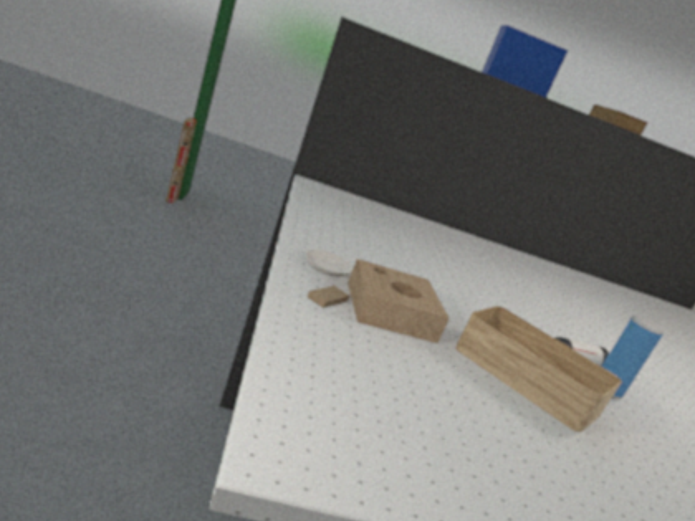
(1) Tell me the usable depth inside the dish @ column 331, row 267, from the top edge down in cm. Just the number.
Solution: 1.2
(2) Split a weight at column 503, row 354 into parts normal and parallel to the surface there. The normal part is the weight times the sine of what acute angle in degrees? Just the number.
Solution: 0
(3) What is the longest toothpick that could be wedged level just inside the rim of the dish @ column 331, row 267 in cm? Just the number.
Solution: 8.5
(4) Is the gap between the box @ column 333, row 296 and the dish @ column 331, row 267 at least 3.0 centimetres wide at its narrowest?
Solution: Yes
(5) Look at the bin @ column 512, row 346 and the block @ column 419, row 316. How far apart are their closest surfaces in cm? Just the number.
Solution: 3.1
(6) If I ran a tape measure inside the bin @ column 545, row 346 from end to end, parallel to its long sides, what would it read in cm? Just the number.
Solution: 21.7
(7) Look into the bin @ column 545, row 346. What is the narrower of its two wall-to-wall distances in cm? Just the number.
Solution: 10.6
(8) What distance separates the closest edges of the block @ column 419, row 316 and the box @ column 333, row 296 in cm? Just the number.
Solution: 0.8
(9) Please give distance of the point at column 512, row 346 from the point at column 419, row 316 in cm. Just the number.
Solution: 14.1
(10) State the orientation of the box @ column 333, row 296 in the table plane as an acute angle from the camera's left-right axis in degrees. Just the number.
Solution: 53
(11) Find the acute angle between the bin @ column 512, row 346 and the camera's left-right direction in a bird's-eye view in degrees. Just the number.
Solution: 42
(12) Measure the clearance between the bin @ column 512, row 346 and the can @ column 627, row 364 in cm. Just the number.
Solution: 7.2
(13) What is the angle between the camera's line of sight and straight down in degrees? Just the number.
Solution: 71
